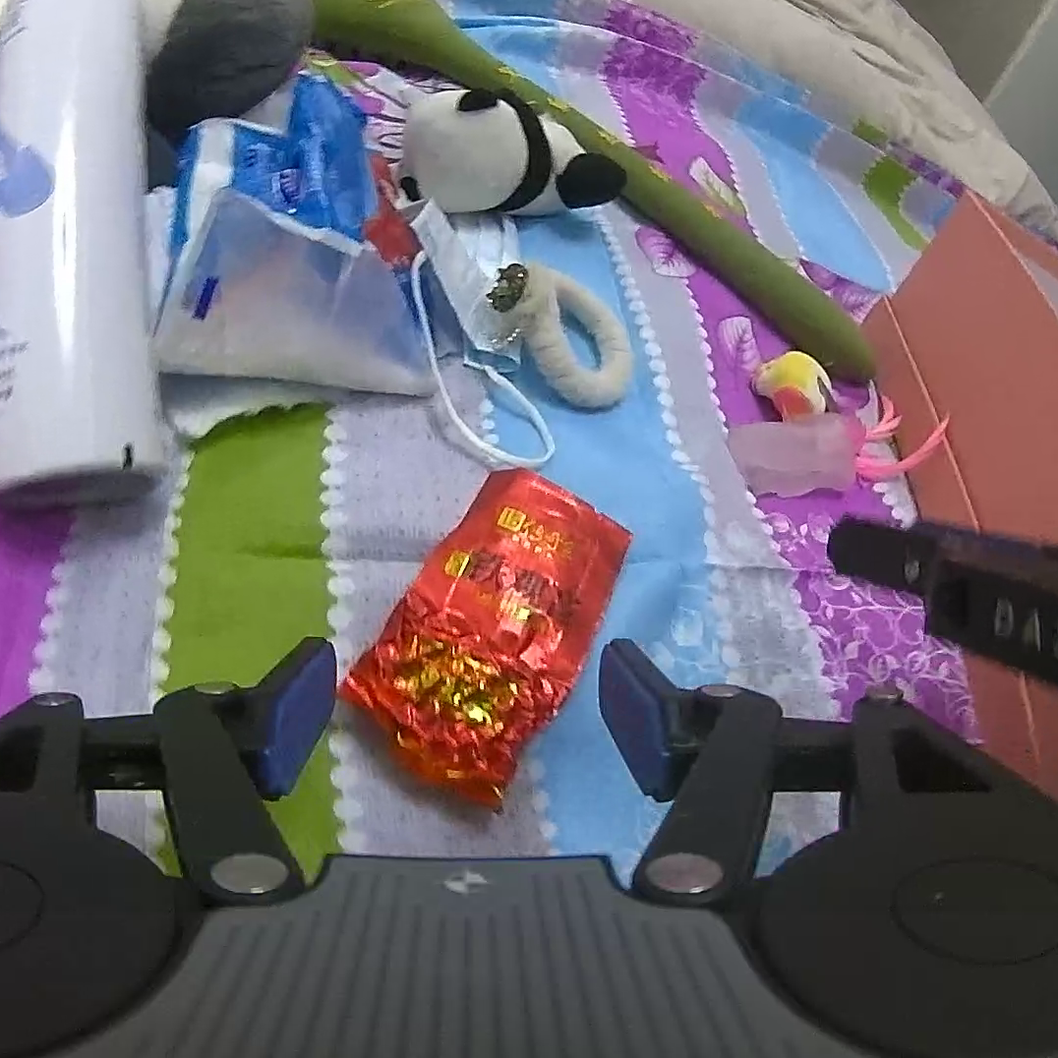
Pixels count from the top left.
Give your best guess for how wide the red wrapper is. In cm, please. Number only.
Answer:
5.1
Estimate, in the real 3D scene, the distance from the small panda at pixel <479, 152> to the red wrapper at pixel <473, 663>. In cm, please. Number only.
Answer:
22.4
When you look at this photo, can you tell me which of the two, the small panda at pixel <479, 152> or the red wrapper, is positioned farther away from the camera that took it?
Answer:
small panda
